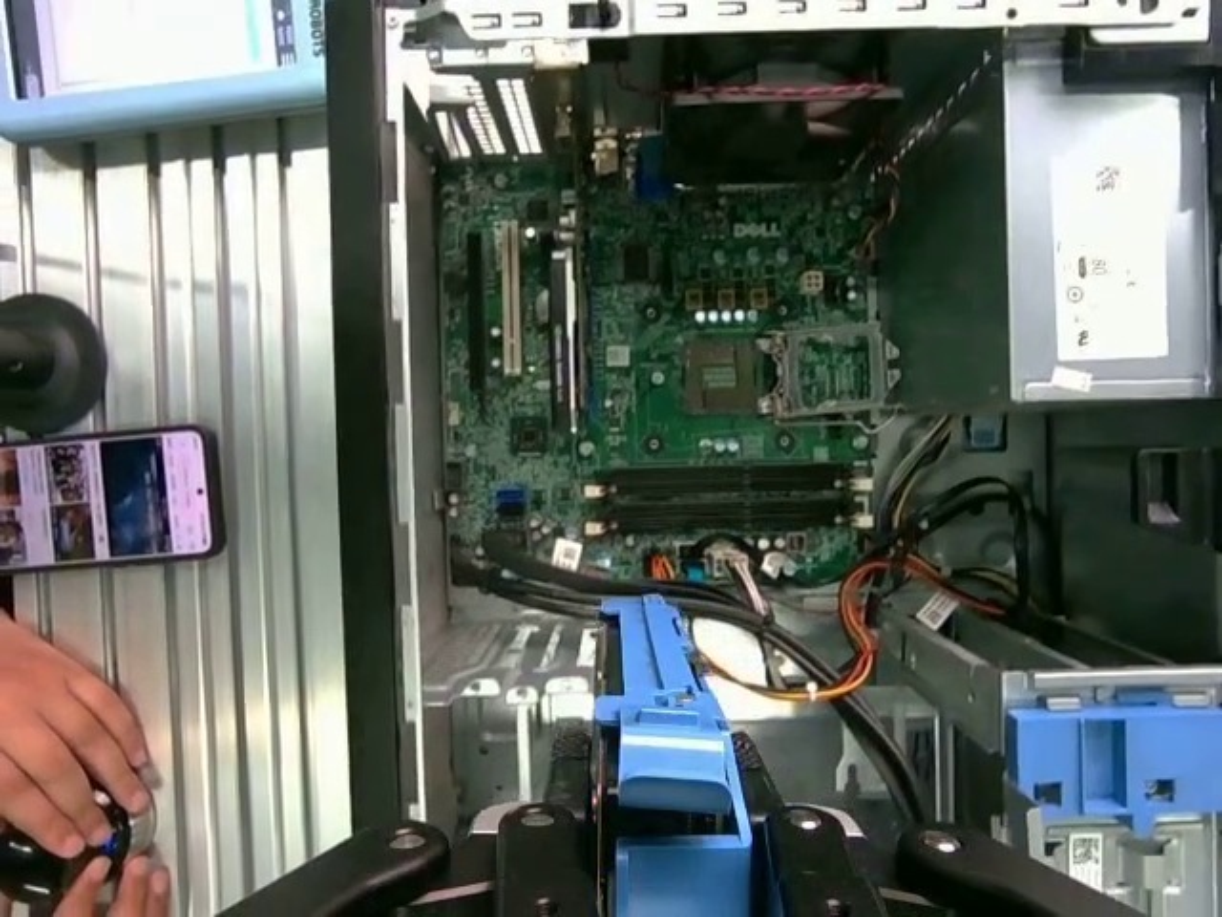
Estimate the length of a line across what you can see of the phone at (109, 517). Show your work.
True span ≈ 7.7 cm
Opposite edges: (103, 434), (113, 564)
Span in the image = √((113 - 103)² + (564 - 434)²) = 130 px
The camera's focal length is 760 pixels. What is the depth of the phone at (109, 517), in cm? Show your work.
Depth = focal length × true span / span in the image = 760 × 7.7 / 130 = 45.0 cm
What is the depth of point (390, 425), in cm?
28.1
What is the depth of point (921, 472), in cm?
43.7
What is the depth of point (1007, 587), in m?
0.432
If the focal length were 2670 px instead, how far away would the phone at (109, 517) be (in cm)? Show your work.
Depth = focal length × true span / span in the image = 2670 × 7.7 / 130 = 158.1 cm
